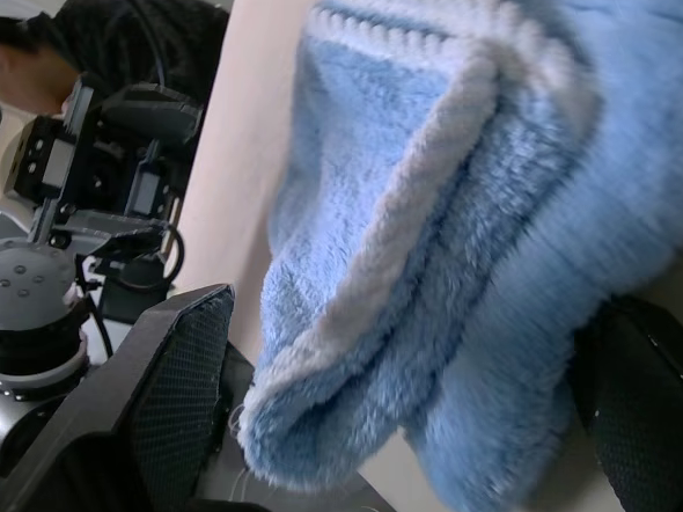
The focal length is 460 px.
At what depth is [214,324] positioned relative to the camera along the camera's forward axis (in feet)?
0.283

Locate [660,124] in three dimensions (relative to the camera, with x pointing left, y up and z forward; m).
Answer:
(-0.043, 0.018, 0.061)

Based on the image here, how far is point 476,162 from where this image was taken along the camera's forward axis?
75mm

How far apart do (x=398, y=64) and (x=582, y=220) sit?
4.9cm

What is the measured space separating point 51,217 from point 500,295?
9.10 inches

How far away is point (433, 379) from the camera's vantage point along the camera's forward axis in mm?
84

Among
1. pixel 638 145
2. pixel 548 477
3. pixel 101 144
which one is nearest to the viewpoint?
pixel 638 145

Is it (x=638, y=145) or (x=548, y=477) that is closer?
(x=638, y=145)

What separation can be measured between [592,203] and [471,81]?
0.087 feet

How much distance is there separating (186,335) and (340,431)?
3.5cm

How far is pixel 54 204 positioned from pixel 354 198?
0.596ft

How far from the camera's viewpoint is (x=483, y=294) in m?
0.078

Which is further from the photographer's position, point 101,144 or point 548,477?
point 101,144

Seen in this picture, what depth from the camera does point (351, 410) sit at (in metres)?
0.087

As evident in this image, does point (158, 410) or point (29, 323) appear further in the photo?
point (29, 323)

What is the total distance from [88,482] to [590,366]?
0.075 meters

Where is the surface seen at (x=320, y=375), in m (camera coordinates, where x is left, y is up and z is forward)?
(0.004, -0.022, 0.084)

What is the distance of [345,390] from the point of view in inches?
3.41

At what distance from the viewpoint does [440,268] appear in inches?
3.14

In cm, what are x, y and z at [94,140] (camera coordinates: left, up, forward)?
(12.8, 6.0, 23.6)

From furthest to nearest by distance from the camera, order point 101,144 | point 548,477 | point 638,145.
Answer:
point 101,144, point 548,477, point 638,145

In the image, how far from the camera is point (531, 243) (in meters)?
0.073

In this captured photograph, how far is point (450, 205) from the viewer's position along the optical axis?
0.254 ft
